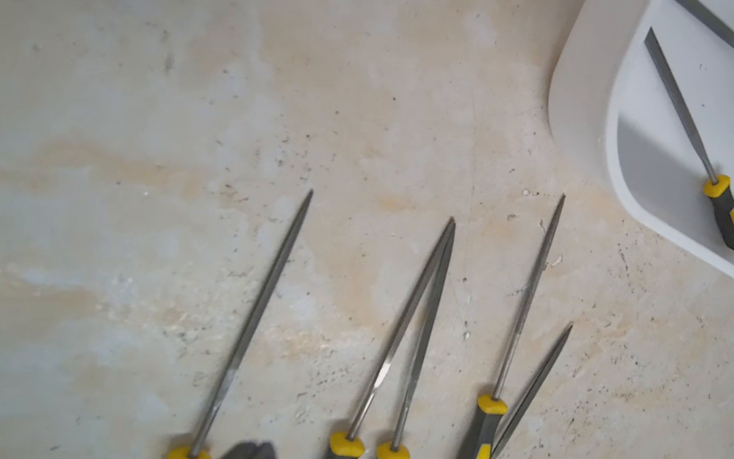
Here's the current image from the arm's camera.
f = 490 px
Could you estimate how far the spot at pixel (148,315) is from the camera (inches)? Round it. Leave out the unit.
9
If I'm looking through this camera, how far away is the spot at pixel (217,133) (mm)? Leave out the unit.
204
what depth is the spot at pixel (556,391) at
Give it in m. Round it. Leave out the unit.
0.30
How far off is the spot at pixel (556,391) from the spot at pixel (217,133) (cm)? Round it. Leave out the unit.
24
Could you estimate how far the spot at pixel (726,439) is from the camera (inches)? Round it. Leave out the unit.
15
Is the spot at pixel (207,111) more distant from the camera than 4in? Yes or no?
Yes.
